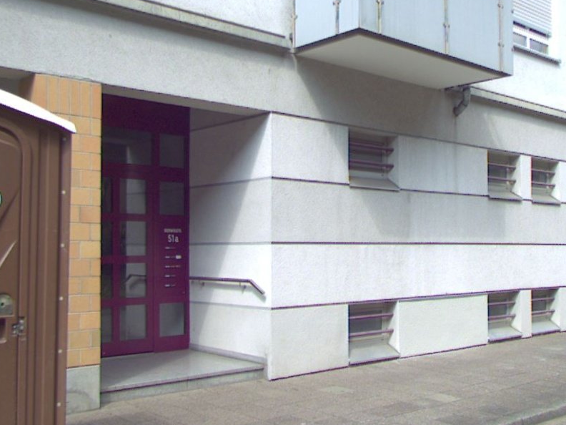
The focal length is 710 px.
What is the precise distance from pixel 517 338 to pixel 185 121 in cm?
600

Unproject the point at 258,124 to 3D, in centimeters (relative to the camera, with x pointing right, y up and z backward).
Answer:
(-28, 94, -790)

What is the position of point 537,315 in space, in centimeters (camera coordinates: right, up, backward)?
(419, -163, -1160)

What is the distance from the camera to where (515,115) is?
1100 centimetres

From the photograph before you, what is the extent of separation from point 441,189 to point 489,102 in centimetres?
176

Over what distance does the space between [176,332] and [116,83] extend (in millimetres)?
3660

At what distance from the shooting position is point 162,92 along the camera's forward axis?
6.88m

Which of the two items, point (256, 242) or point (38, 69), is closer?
point (38, 69)

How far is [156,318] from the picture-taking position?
372 inches

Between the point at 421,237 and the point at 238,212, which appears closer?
the point at 238,212

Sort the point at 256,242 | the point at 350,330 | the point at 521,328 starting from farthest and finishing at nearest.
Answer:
1. the point at 521,328
2. the point at 350,330
3. the point at 256,242

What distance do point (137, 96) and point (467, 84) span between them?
489 cm

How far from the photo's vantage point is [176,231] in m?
8.68

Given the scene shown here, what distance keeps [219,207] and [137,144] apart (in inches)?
86.2

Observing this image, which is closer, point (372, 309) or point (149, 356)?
point (149, 356)

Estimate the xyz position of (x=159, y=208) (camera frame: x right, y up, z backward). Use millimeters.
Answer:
(-1497, 38, -8614)

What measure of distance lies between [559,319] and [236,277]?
645 centimetres

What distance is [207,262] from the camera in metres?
8.55

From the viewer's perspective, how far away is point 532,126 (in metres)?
11.3

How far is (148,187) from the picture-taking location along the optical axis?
846cm

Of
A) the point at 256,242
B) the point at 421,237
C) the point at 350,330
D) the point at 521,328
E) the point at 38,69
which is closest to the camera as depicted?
the point at 38,69

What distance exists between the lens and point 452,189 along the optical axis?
988cm

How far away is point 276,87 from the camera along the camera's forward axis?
7.78 metres
